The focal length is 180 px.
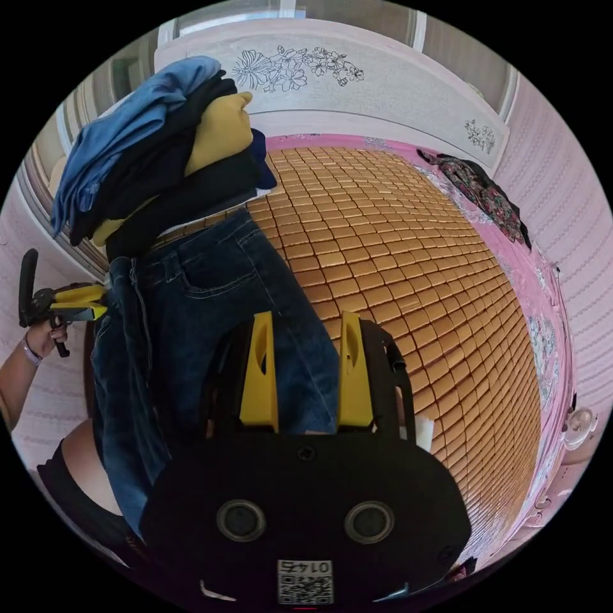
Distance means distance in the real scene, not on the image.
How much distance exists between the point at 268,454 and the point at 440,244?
41.5 cm

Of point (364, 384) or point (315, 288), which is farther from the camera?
point (315, 288)

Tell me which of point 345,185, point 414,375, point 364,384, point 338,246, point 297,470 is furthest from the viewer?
point 345,185

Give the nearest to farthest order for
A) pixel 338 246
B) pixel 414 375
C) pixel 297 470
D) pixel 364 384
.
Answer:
pixel 297 470 < pixel 364 384 < pixel 414 375 < pixel 338 246

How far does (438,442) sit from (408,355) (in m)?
0.13

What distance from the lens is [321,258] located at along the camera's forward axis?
249 millimetres

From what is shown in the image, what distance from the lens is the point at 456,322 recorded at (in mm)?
223

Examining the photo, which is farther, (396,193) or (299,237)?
(396,193)

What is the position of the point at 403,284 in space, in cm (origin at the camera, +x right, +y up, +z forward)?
(14.0, 4.3, 24.1)

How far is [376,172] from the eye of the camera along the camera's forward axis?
389mm

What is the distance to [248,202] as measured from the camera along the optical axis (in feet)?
0.97

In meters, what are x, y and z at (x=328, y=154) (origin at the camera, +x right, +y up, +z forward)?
(0.060, 0.485, 0.416)

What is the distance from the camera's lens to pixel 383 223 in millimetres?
294

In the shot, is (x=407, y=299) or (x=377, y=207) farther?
(x=377, y=207)

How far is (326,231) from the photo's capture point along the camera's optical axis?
272 millimetres

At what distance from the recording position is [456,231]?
12.69 inches

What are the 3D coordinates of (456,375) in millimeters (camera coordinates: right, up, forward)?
(209, -87, 192)

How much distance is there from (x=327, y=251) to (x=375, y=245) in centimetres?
8.5

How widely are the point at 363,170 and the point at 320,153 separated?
0.499 feet

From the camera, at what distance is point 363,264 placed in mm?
251

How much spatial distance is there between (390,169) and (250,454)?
0.67 meters

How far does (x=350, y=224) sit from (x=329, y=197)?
0.290ft

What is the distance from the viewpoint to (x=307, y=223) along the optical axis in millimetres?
278
